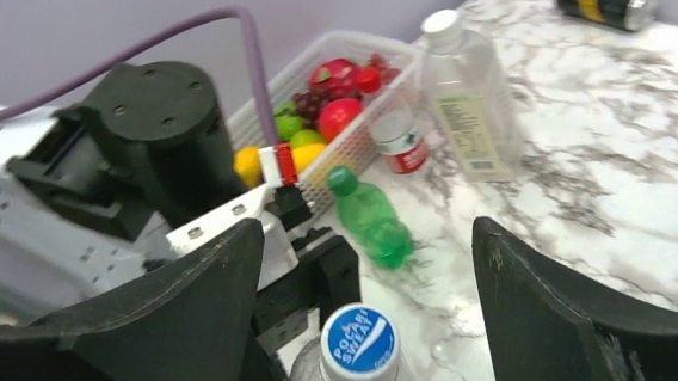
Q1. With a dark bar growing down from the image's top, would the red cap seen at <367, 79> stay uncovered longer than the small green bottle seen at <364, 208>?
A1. No

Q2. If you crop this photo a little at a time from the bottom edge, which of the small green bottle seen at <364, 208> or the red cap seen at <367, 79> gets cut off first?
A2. The small green bottle

